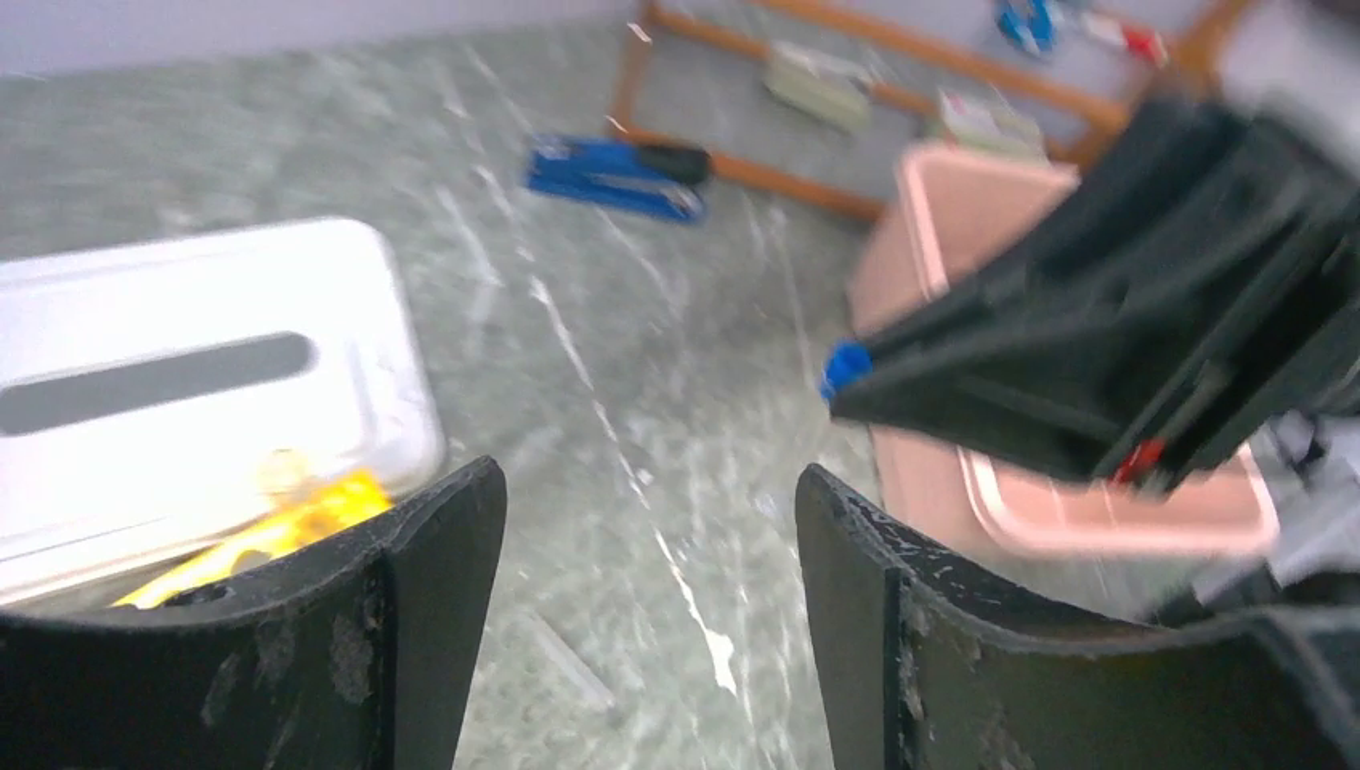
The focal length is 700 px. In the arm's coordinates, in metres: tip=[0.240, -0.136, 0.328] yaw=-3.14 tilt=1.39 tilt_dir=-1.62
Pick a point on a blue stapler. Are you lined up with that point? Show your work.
Blue stapler: at (639, 177)
Where the gripper would land if lowered straight down: (531, 657)
Gap right in the image: about 0.041 m
Gap up in the image: about 0.356 m
Image right, in the arm's axes = (cos(yaw), sin(yaw)) = (cos(-3.14), sin(-3.14)) = (-1.000, -0.002)
Image up, in the arm's axes = (-sin(yaw), cos(yaw)) = (0.002, -1.000)
Move = gap right * image right + gap up * image up = 0.041 * (-1.000, -0.002) + 0.356 * (0.002, -1.000) = (-0.040, -0.356) m
Goal = tip + move = (0.240, -0.136) + (-0.040, -0.356) = (0.200, -0.492) m
Distance to move = sqrt((-0.040)^2 + (-0.356)^2) = 0.358 m
Lined up (within 0.02 m)? 0.358 >= 0.02, so no
